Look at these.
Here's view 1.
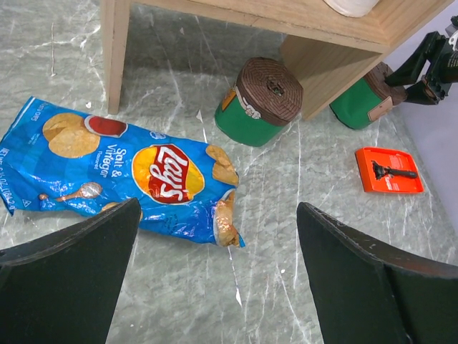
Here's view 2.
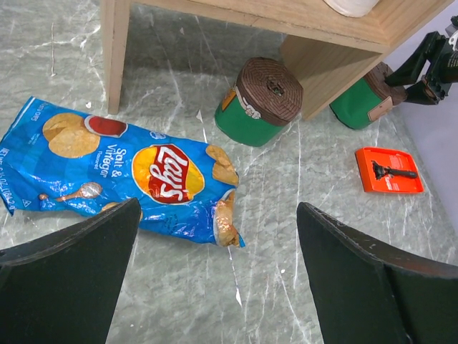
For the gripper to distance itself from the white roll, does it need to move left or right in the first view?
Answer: left
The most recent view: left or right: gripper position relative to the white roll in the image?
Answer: left
